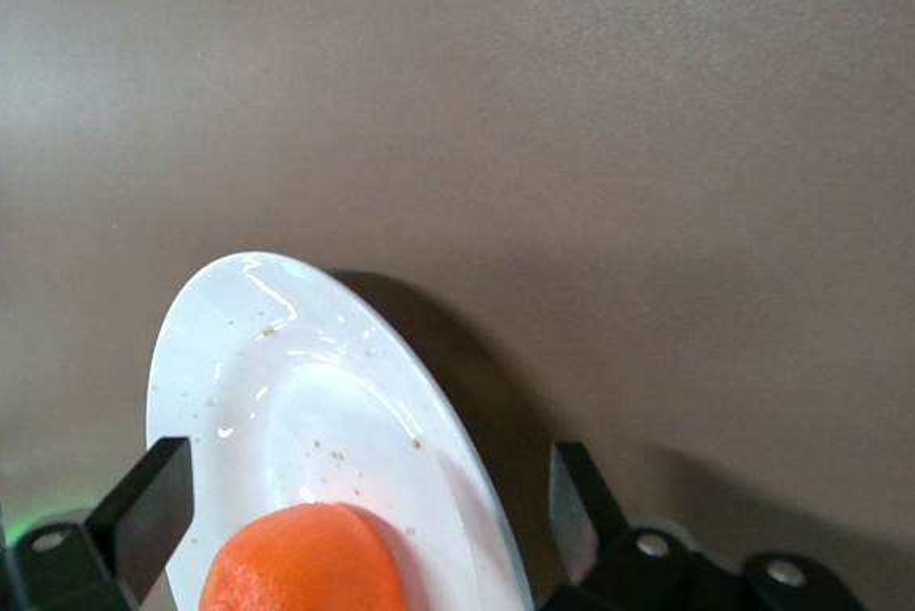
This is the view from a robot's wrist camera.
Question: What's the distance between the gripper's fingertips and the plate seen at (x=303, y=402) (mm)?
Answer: ~100 mm

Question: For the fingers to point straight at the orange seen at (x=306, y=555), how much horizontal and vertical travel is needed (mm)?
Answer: 27 mm left, then 55 mm down

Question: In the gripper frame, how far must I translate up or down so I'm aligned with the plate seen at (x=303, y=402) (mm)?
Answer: 22 mm down

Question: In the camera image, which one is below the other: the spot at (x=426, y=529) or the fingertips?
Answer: the spot at (x=426, y=529)

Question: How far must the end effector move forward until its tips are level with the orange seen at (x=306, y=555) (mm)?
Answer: ~38 mm

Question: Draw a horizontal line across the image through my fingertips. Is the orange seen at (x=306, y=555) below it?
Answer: yes

